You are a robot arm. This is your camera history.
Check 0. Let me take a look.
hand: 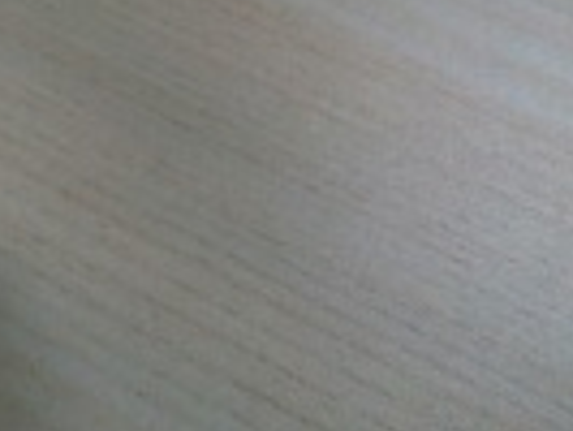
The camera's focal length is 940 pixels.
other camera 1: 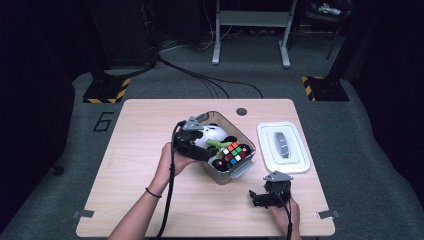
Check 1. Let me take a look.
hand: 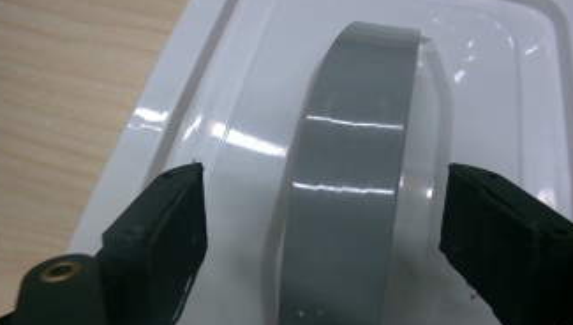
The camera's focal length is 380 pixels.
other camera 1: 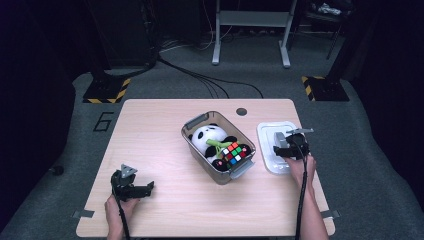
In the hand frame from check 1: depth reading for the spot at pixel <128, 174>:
130 millimeters
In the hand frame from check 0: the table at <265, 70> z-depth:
114 millimeters
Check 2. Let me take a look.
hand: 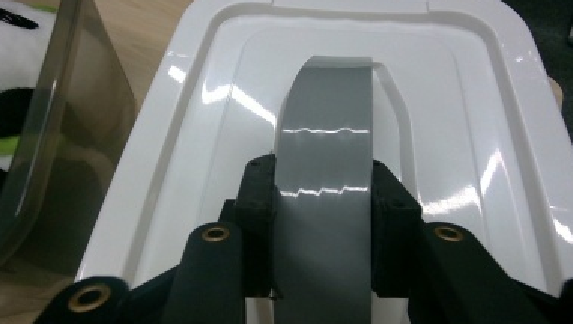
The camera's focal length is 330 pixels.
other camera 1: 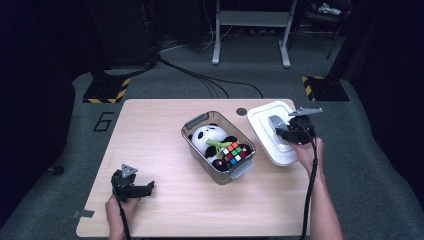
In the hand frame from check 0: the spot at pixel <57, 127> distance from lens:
110 millimeters
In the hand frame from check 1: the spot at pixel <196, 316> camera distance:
121 millimeters
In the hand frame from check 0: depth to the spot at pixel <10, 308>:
101 millimeters
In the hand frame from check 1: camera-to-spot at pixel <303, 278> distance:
89 millimeters
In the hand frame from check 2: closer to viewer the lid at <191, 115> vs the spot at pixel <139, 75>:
the lid at <191, 115>
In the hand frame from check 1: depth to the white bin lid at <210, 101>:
146 millimeters
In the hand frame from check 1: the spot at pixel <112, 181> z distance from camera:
129 millimeters
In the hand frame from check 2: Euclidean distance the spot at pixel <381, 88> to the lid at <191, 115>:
85 millimeters
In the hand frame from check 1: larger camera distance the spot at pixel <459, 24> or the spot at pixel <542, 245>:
the spot at pixel <459, 24>
